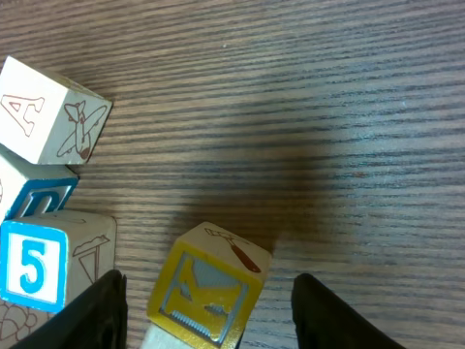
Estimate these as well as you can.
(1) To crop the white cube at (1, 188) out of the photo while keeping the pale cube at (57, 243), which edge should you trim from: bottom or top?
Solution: top
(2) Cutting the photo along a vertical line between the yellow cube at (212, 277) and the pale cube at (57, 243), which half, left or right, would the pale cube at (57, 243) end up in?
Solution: left
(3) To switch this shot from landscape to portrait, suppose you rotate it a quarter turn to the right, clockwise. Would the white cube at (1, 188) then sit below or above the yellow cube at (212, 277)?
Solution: above
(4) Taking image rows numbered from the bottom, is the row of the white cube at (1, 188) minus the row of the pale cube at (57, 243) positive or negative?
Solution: positive
